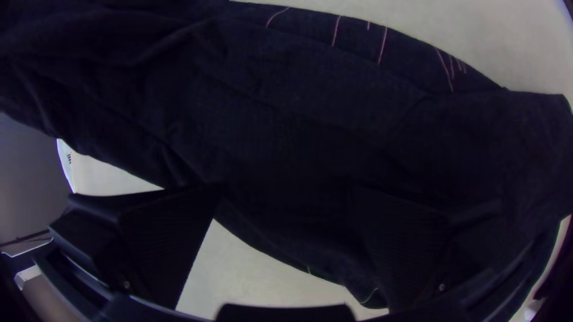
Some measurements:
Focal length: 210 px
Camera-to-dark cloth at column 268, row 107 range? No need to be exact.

109 mm.

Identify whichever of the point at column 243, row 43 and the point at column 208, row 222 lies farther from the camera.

The point at column 243, row 43 is deeper.

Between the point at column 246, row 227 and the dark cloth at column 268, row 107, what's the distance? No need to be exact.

Straight line: 74 mm.

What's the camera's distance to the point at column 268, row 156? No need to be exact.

Estimated at 110 mm.

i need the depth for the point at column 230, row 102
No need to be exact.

About 116 mm.

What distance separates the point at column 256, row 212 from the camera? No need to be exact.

The point at column 256, row 212 sits about 112 mm away.

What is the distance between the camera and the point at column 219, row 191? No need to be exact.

Depth: 103 mm.

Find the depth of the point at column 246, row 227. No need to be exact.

117 mm or so.

